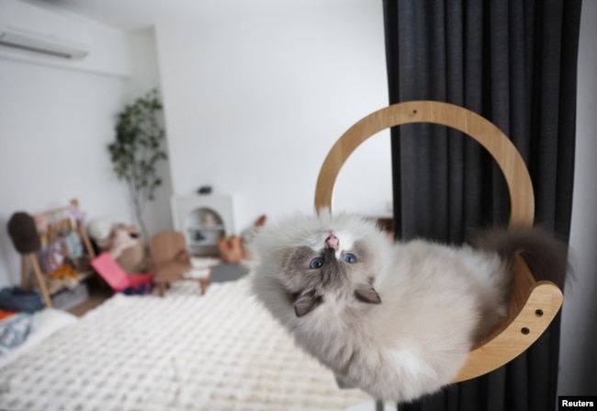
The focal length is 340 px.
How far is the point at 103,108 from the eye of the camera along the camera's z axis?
3.07 meters

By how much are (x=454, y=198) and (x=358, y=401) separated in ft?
3.28

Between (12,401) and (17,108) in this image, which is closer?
(12,401)

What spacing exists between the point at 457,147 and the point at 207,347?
1.60 m

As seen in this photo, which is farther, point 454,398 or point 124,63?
point 124,63

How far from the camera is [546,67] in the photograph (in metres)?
0.69

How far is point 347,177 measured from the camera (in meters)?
2.49

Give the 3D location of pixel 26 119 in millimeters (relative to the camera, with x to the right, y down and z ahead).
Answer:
(-1858, -589, 2316)

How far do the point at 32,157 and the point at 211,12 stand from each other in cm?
169

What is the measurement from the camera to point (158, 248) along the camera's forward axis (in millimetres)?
2600

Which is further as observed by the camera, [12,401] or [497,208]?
[12,401]

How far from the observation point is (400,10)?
0.73 meters

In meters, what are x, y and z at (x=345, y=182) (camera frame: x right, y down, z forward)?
(0.35, -0.17, 2.49)

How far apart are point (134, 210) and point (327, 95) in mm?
2252

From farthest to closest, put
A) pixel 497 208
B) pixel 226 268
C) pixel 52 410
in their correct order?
pixel 226 268 > pixel 52 410 > pixel 497 208

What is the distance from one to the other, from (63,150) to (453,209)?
2917 millimetres

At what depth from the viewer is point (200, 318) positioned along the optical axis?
6.91ft

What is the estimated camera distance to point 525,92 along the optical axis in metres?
0.71

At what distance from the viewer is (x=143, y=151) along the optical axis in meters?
3.38

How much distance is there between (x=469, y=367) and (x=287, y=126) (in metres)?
2.58

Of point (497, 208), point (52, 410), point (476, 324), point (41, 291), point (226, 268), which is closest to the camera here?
point (476, 324)

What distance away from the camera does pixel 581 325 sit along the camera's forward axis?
83cm

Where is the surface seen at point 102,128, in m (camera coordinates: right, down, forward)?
(-1.77, -0.70, 3.07)
